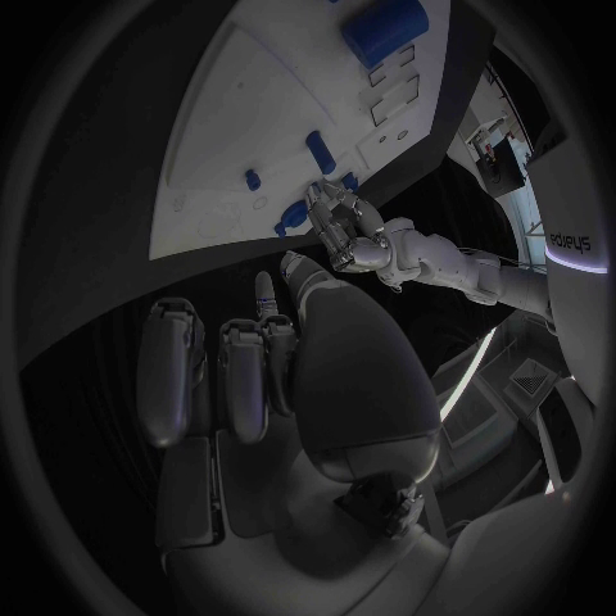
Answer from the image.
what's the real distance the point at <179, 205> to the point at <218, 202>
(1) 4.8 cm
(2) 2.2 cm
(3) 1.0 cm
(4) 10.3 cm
1
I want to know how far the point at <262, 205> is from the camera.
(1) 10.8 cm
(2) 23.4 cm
2
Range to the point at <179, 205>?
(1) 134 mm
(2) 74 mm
1
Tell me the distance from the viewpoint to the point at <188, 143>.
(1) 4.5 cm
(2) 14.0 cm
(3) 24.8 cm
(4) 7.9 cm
4
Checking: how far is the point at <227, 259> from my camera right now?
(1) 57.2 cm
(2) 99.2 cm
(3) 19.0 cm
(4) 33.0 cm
4
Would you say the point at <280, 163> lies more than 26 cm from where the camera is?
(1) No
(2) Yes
1
